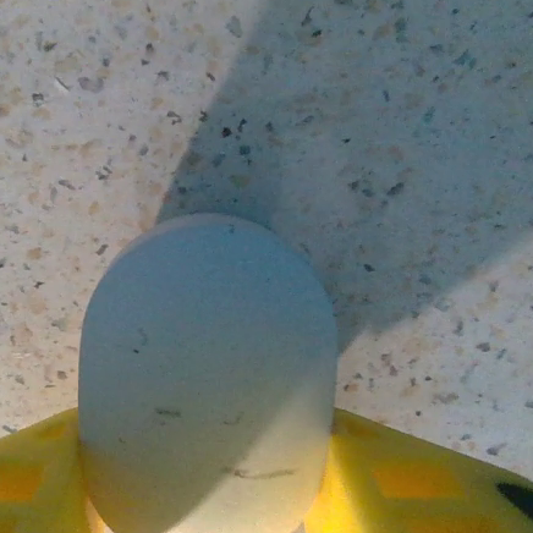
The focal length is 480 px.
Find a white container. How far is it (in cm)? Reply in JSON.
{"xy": [208, 369], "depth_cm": 6.8}
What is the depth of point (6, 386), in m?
0.100
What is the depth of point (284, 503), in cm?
7.2
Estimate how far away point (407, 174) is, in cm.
9.0
